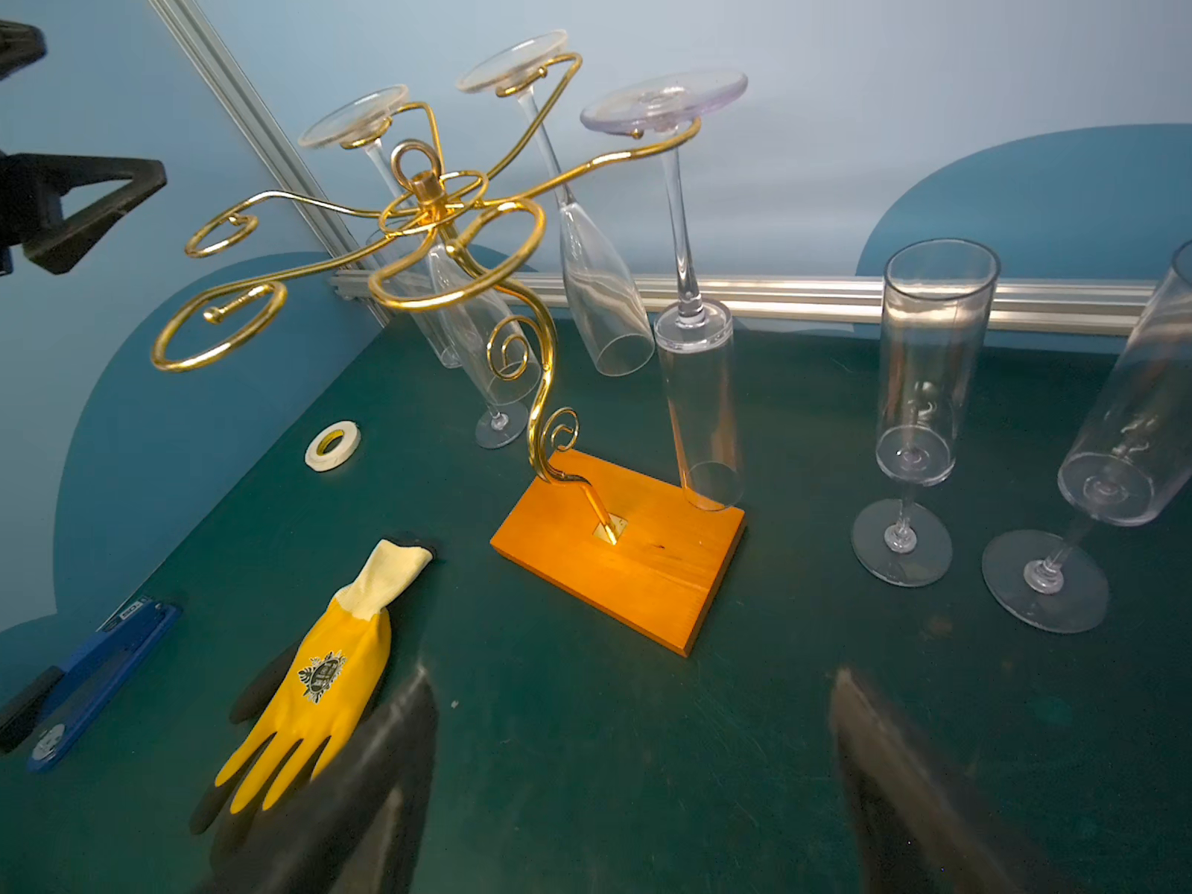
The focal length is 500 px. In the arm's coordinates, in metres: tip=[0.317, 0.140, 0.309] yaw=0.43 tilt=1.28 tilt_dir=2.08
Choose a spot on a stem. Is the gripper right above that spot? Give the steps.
Stem: pixel (690, 302)
Going straight down, the gripper lands at: (753, 889)
Error right in the image: about 0.023 m (as if seen from straight overhead; perspective puts the point's pixel left of the landing spot)
Error up in the image: about 0.209 m
Image right, in the arm's axes = (cos(yaw), sin(yaw)) = (cos(0.43), sin(0.43)) = (0.909, 0.417)
Image up, in the arm's axes = (-sin(yaw), cos(yaw)) = (-0.417, 0.909)
Move = error right * image right + error up * image up = 0.023 * (0.909, 0.417) + 0.209 * (-0.417, 0.909) = (-0.066, 0.200) m
Goal = tip + move = (0.317, 0.140) + (-0.066, 0.200) = (0.251, 0.340) m
Length of the move = sqrt((-0.066)^2 + 0.200^2) = 0.211 m
Lined up (within 0.02 m)? 0.211 >= 0.02, so no
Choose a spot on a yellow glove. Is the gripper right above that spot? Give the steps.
Yellow glove: pixel (308, 721)
Going straight down, the gripper lands at: (753, 889)
Error right in the image: about -0.339 m
Error up in the image: about 0.100 m
Image right, in the arm's axes = (cos(yaw), sin(yaw)) = (cos(0.43), sin(0.43)) = (0.909, 0.417)
Image up, in the arm's axes = (-sin(yaw), cos(yaw)) = (-0.417, 0.909)
Move = error right * image right + error up * image up = -0.339 * (0.909, 0.417) + 0.100 * (-0.417, 0.909) = (-0.350, -0.050) m
Goal = tip + move = (0.317, 0.140) + (-0.350, -0.050) = (-0.033, 0.090) m
Length of the move = sqrt((-0.350)^2 + (-0.050)^2) = 0.354 m
Lined up (within 0.02 m)? 0.354 >= 0.02, so no
